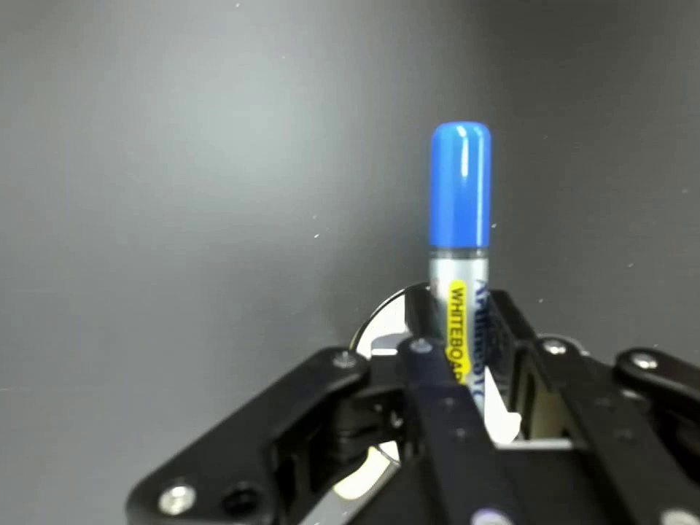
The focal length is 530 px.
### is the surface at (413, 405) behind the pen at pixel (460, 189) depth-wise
No.

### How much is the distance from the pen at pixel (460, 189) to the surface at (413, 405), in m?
0.08 meters.

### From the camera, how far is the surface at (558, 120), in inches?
15 inches.

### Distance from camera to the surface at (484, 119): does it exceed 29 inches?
No.

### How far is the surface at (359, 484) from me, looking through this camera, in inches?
11 inches.

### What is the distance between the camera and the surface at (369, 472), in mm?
266 millimeters.

